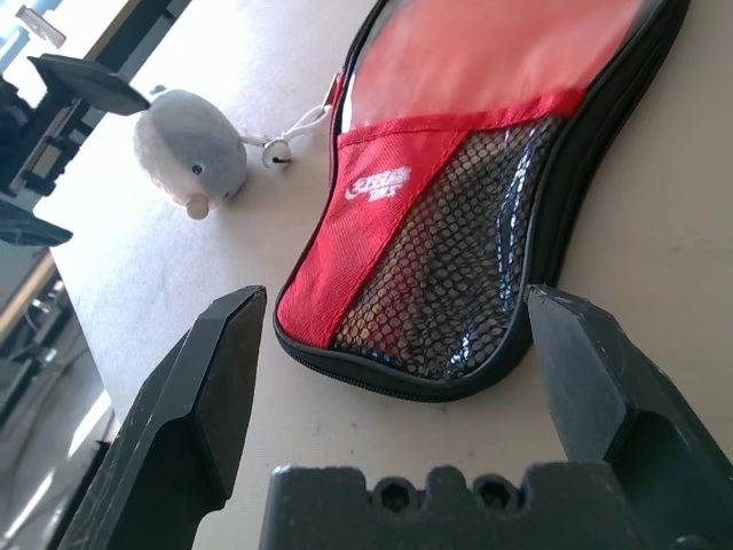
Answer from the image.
Looking at this photo, what's the depth of the small white plush toy at (189, 159)? Use centimetres.
28.3 cm
Quick one: depth of the surface at (636, 369)? Use centimetres.
8.3 cm
Which object, the surface at (430, 309) or the surface at (142, 166), has more distance to the camera?
The surface at (142, 166)
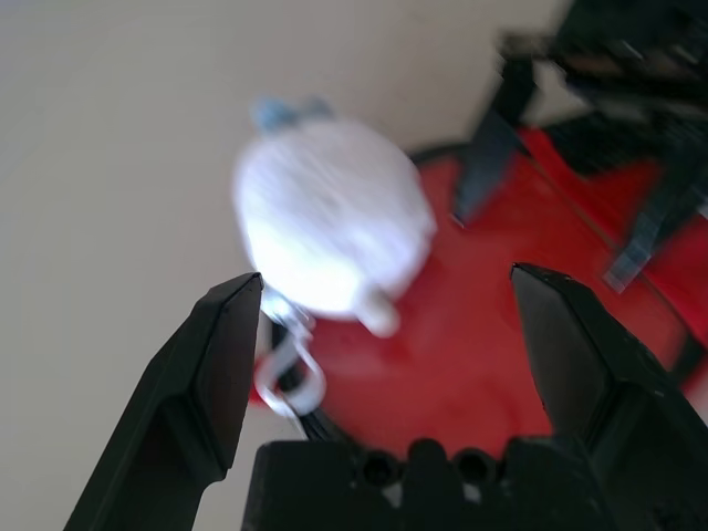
Looking at this photo, what's the depth of the small metal clasp at (291, 371)? Use centimetres.
20.3 cm
Quick one: depth of the surface at (498, 167)? Use centimetres.
21.2 cm
Which object, the surface at (164, 38) or the surface at (509, 346), has more distance to the camera?
The surface at (164, 38)
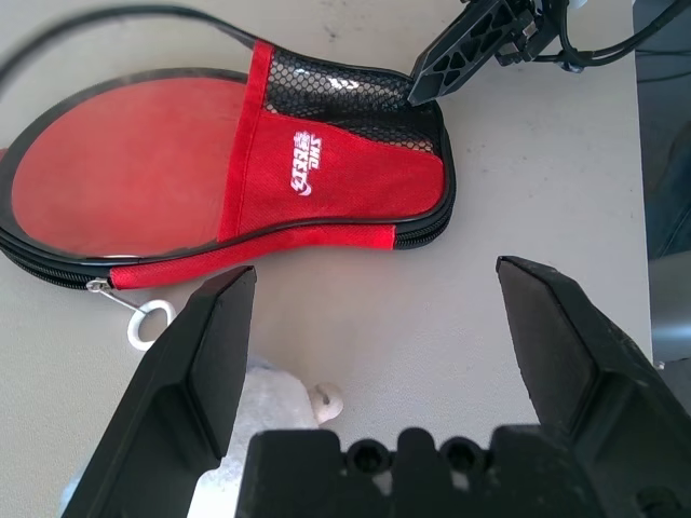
Looking at this photo, what's the depth of the red case at (269, 183)? Use centimetres.
24.7 cm
Quick one: depth of the surface at (186, 239)? Use centimetres.
24.3 cm
Which object, the surface at (500, 460) or the surface at (352, 369), has more distance to the camera?
The surface at (352, 369)
